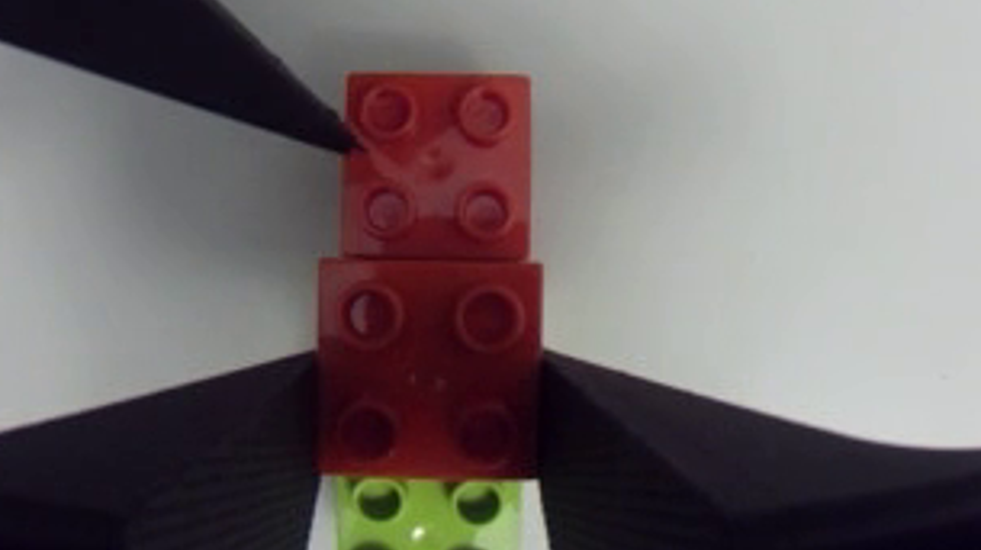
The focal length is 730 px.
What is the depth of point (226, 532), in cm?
6.1
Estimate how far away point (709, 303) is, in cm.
14.0
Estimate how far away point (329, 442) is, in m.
0.10
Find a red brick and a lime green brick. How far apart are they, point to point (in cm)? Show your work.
Red brick: pixel (439, 159), depth: about 11.9 cm
Lime green brick: pixel (432, 538), depth: about 11.3 cm
Offset across the image: about 6.4 cm
Depth offset = 11.9 - 11.3 = 0.6 cm
Straight-line distance = sqrt(offset across the image^2 + depth offset^2) = sqrt(6.4^2 + 0.6^2) = 6.4 cm
